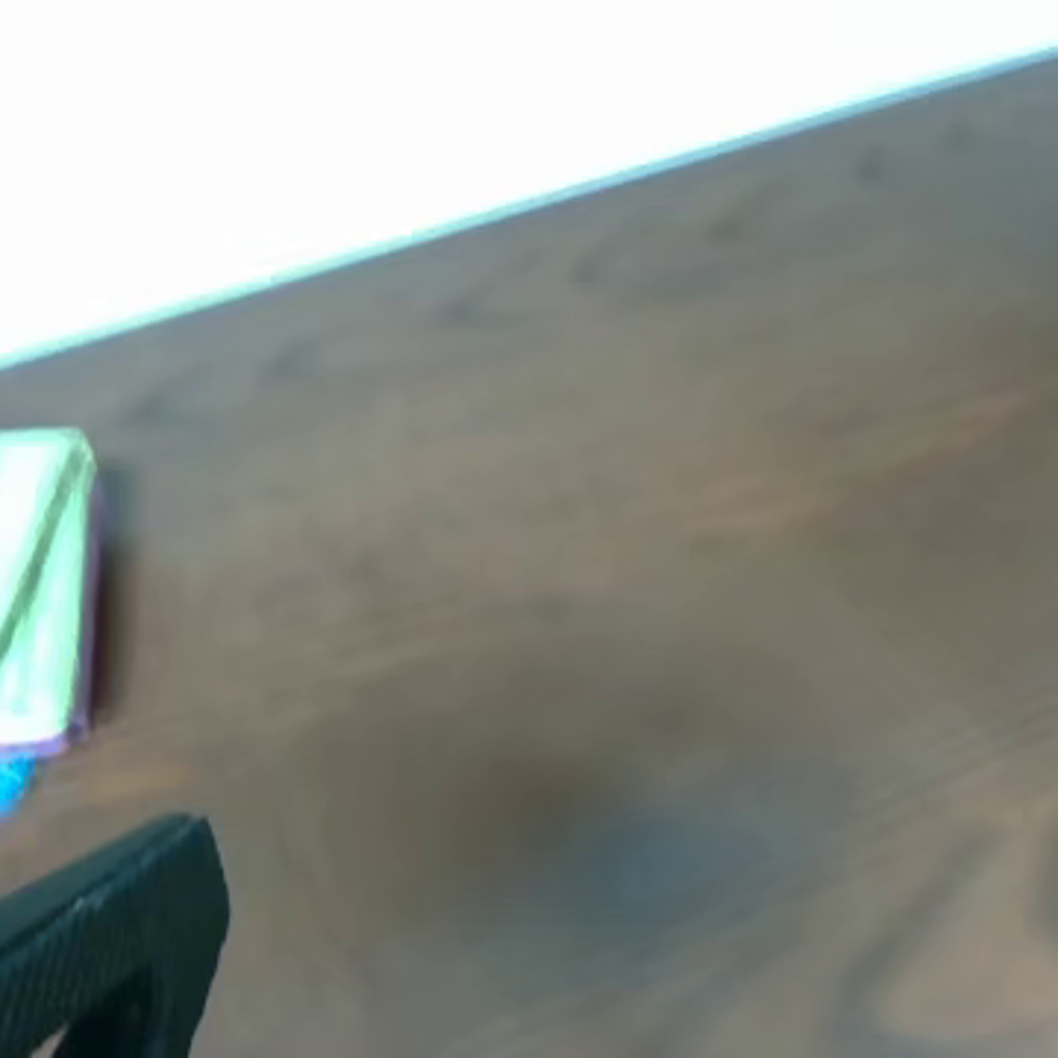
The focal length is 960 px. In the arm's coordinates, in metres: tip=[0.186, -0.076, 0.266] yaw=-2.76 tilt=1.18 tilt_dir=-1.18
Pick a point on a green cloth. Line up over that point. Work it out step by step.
Green cloth: pixel (4, 662)
Where the gripper would land: below the picture
Gap right in the picture ≈ -0.273 m
Gap up in the picture ≈ 0.179 m
Picture right, in the arm's axes = (cos(yaw), sin(yaw)) = (cos(-2.76), sin(-2.76)) = (-0.928, -0.372)
Picture up, in the arm's axes = (-sin(yaw), cos(yaw)) = (0.372, -0.928)
Move = gap right · picture right + gap up · picture up = -0.273 · (-0.928, -0.372) + 0.179 · (0.372, -0.928) = (0.320, -0.065) m
Target = tip + move = (0.186, -0.076) + (0.320, -0.065) = (0.506, -0.141) m
Length of the move = √(0.320² + (-0.065)²) = 0.327 m
Lined up before the move (within 0.02 m)? 0.327 ≥ 0.02, so no
